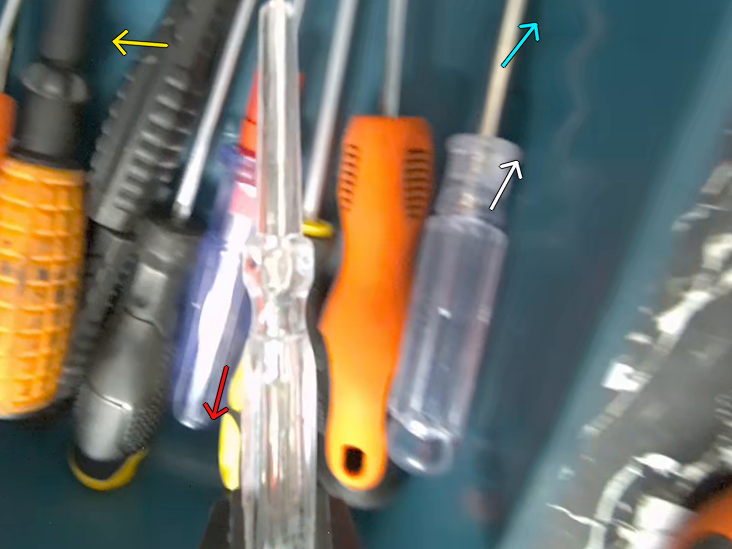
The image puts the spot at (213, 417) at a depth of 6in.
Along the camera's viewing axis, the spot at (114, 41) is 5in out.
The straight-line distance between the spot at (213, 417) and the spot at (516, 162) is 4in.
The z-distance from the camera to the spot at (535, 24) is 5in.
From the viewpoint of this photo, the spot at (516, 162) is 5in away.
